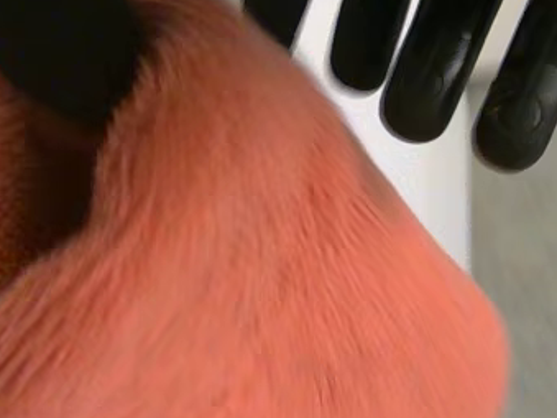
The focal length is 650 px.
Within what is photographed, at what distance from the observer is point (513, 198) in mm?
760

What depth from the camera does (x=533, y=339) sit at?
0.668 m

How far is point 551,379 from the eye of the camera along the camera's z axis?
64.0 centimetres

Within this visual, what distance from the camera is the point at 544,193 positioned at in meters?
0.743

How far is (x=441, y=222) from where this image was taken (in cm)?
64.7

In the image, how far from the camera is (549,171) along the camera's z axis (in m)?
0.753

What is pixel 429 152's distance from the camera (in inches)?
25.37

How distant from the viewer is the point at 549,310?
674 millimetres
